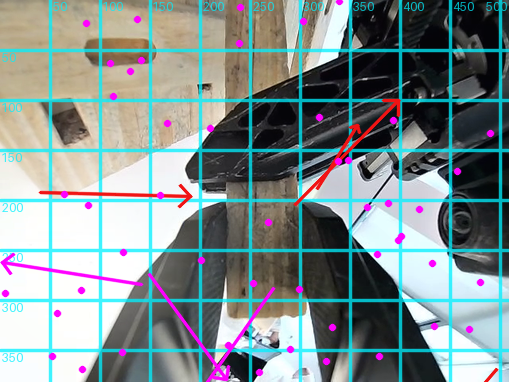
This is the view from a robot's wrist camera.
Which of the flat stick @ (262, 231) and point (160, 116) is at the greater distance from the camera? point (160, 116)
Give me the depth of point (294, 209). roughly 3.5 in
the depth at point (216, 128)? roughly 3.6 in
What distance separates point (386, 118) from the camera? roughly 3.2 in
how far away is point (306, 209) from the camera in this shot roughly 3.4 in
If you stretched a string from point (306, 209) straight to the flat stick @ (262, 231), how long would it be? roughly 0.7 in
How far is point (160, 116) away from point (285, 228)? roughly 5.1 in
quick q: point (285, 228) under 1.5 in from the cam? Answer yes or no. no
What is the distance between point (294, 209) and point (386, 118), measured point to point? roughly 1.7 in
